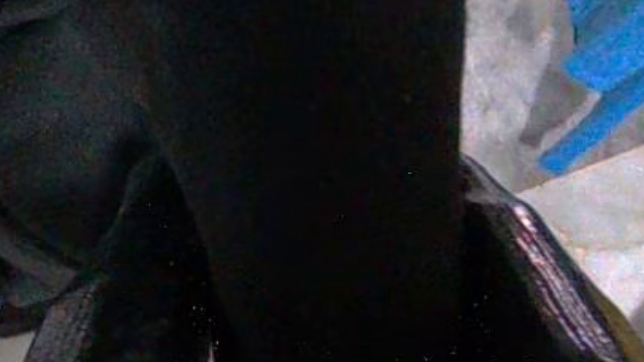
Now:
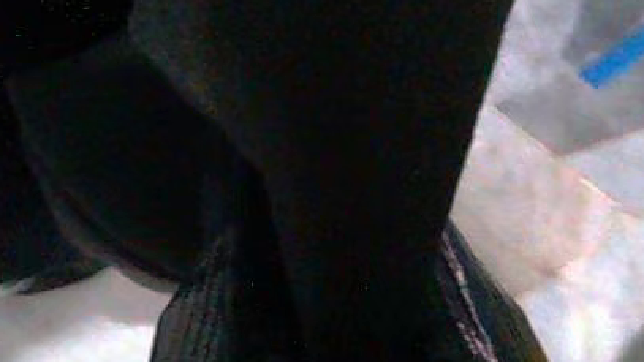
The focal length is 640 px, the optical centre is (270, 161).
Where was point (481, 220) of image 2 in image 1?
hidden
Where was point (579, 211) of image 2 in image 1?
hidden
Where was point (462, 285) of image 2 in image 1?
on the gripper
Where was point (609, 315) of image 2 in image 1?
hidden
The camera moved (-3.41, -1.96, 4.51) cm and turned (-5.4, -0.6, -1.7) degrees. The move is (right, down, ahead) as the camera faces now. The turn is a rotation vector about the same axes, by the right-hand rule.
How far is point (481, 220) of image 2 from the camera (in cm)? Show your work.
Match in image 1: hidden, so can't triangulate
Depth ≈ 73.0 cm
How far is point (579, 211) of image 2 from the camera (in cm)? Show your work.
Match in image 1: hidden, so can't triangulate
Depth ≈ 75.0 cm
